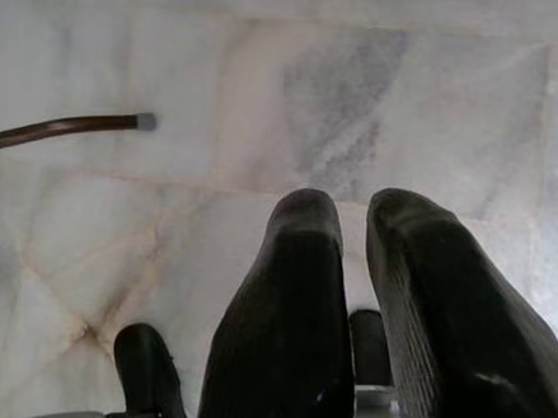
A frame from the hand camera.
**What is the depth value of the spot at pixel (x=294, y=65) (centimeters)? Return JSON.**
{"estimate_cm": 71}

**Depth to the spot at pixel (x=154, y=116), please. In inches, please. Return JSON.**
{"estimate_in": 29}

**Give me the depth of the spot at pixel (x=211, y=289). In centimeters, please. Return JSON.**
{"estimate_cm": 69}

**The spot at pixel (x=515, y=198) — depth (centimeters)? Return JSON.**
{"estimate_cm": 64}

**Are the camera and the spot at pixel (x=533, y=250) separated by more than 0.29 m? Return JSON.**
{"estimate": true}

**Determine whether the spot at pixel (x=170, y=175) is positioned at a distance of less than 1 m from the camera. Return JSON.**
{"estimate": true}

